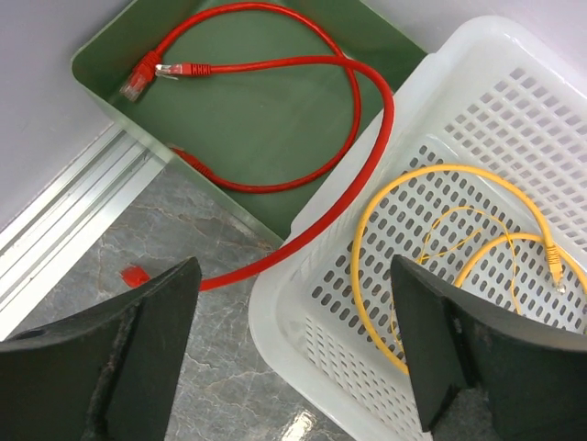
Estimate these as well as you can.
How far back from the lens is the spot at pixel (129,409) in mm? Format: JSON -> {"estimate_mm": 88}
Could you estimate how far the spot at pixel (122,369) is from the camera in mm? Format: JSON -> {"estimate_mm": 84}
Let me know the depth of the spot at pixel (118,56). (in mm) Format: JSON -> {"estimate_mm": 266}
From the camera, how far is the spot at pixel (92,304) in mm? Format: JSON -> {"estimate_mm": 263}
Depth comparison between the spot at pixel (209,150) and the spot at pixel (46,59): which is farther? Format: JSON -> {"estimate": "spot at pixel (209,150)"}
